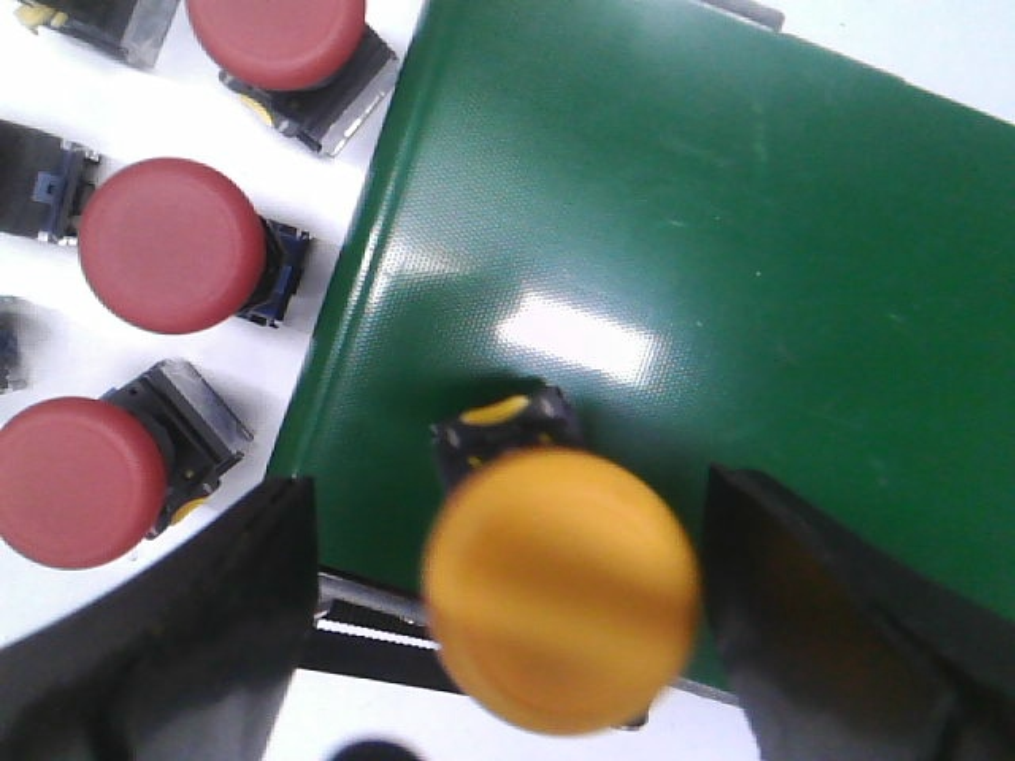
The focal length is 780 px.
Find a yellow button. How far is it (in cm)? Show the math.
Position in the image: (562, 590)
Edge pixels: (531, 451), (593, 729)
Size in the image = √((593 - 531)² + (729 - 451)²) = 285 px
Physical size ≈ 4.1 cm
Distance = focal length × physical size / size in the image = 780 × 4.1 / 285 = 11.2 cm
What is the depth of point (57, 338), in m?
0.241
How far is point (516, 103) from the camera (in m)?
0.176
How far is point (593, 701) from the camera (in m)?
0.114
